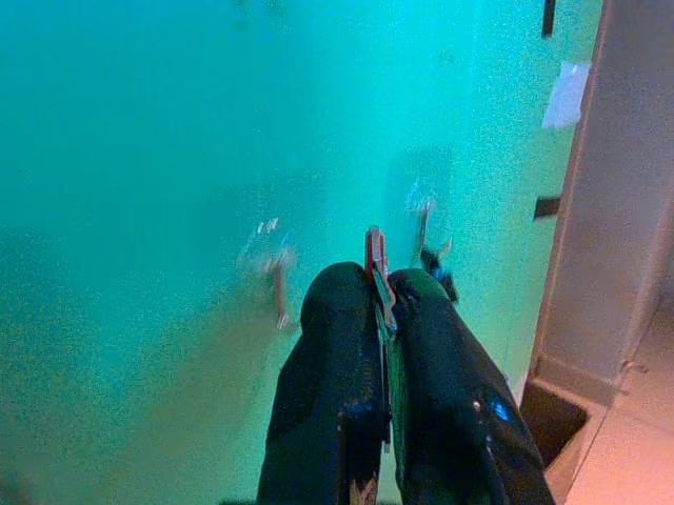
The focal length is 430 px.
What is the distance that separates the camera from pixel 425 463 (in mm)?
63

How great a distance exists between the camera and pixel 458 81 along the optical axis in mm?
193

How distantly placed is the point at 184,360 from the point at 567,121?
329 millimetres

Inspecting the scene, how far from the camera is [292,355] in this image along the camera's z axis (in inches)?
2.98

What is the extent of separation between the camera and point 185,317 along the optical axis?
0.380ft

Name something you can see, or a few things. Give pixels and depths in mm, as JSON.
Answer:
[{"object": "keys", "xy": [378, 276], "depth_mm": 89}]

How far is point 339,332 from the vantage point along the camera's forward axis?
7.3 centimetres

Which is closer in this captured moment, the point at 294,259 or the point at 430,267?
the point at 294,259

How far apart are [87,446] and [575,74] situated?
363 millimetres

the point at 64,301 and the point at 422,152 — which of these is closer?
the point at 64,301

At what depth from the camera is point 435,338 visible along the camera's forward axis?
0.225 feet

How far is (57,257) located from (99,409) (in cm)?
4.0

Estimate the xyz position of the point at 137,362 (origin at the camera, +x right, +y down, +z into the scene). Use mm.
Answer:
(-51, 28, 109)

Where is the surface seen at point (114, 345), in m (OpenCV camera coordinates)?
(-0.055, 0.023, 0.104)

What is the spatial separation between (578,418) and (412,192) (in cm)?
92.3

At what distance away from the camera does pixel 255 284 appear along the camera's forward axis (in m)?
0.129

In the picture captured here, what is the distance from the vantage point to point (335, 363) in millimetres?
67

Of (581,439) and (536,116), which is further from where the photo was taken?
(581,439)
